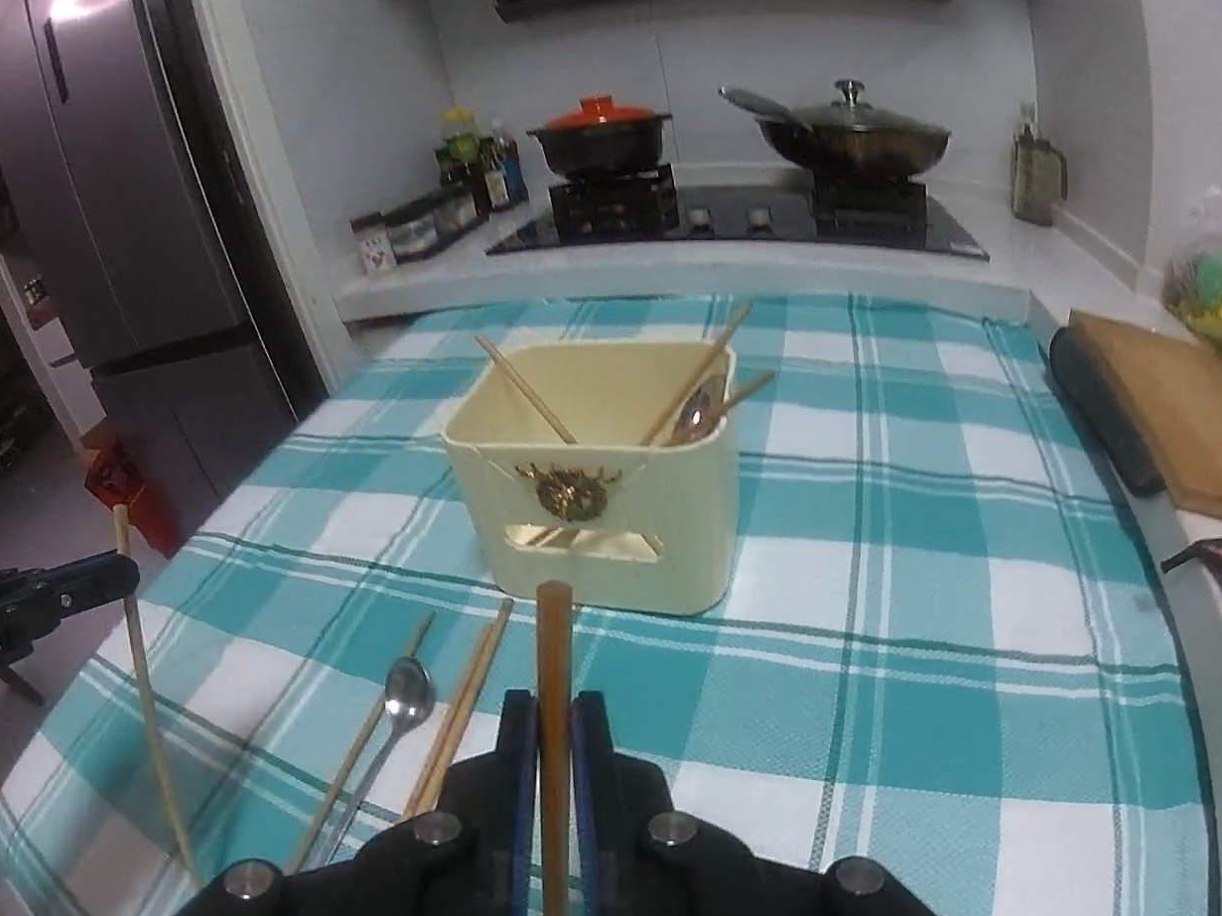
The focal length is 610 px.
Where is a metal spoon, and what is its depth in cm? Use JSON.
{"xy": [408, 690], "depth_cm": 34.2}
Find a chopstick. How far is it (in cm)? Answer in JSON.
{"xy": [369, 725], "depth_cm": 34.9}
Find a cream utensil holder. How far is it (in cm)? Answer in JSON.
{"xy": [607, 515], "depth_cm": 32.6}
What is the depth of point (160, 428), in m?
1.299
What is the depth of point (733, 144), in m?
1.002
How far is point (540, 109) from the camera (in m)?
1.069
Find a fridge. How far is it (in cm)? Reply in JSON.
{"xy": [110, 130], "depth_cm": 70.7}
